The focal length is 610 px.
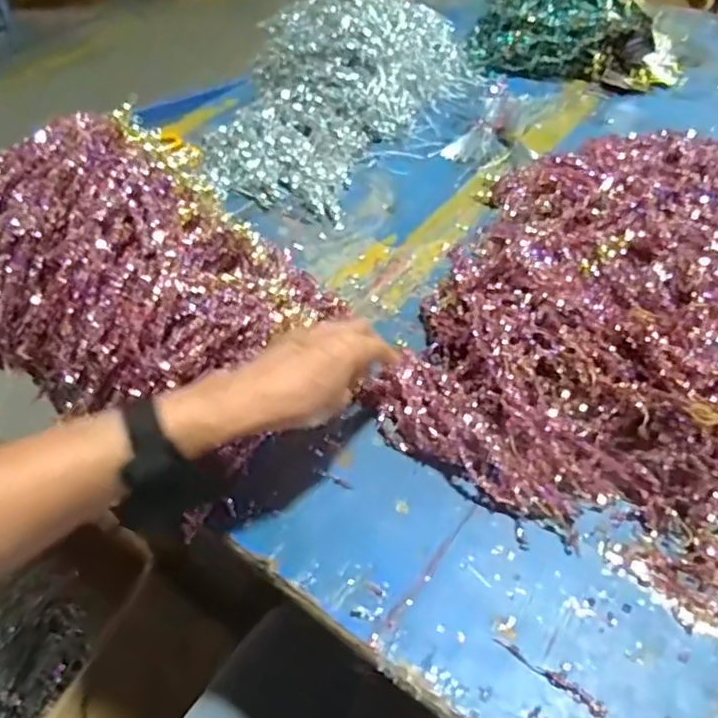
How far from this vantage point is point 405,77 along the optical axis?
848 mm

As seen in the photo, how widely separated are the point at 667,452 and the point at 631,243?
0.185 meters

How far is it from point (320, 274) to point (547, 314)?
247 millimetres

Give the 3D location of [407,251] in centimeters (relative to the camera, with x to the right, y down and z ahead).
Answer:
(5.2, -11.6, 66.2)

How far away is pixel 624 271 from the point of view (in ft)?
1.641

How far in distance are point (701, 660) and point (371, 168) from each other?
60.8 cm

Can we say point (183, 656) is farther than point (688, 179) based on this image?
Yes

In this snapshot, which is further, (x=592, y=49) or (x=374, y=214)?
(x=592, y=49)

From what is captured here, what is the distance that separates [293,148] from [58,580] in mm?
758

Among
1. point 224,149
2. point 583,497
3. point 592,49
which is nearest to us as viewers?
point 583,497

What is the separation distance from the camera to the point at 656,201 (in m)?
0.538

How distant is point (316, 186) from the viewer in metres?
0.731

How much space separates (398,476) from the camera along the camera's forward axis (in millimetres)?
476

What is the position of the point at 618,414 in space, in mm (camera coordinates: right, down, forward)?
(187, 40, 453)

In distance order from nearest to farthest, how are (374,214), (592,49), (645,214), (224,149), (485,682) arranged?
(485,682) < (645,214) < (374,214) < (224,149) < (592,49)

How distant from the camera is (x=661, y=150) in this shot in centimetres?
57.2

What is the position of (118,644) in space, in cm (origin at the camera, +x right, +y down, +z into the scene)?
(-31.4, 37.2, 80.4)

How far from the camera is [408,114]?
83.4 centimetres

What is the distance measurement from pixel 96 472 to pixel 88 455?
0.011 metres

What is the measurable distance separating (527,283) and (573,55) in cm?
58.5

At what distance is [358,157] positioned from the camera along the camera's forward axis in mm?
787

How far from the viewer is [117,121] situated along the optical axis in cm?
43.7

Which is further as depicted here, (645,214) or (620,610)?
(645,214)
